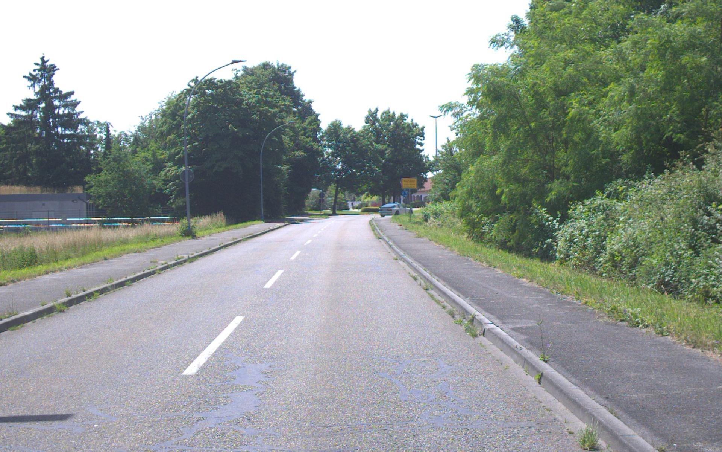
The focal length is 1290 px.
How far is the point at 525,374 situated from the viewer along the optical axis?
1153cm

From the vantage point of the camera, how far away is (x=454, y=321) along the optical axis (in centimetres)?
1675

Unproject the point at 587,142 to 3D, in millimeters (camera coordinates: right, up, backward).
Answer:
(7228, 2476, -40660)

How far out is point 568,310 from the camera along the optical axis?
16.8 meters

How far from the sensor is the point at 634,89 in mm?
32837

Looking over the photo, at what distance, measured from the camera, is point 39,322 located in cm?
1747

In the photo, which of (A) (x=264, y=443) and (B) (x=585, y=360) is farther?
(B) (x=585, y=360)

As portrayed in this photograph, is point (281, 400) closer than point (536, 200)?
Yes

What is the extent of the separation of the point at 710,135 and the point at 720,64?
1833 millimetres

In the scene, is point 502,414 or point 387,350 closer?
point 502,414

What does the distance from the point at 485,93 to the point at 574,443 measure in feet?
120

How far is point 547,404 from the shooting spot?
32.3 feet

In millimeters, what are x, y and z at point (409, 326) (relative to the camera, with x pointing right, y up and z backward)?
(633, -1293, -15937)

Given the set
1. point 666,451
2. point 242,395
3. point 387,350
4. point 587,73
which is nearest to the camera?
point 666,451

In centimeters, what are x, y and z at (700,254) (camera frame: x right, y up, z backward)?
(579, -56, -2181)

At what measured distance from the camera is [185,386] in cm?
1065

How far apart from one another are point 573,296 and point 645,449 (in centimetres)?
1130

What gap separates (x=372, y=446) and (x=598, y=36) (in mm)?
31734

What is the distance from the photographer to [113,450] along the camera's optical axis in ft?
25.9

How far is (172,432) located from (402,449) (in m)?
1.59

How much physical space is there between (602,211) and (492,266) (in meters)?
3.33

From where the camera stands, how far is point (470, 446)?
320 inches

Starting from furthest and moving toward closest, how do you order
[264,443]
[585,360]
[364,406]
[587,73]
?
[587,73], [585,360], [364,406], [264,443]
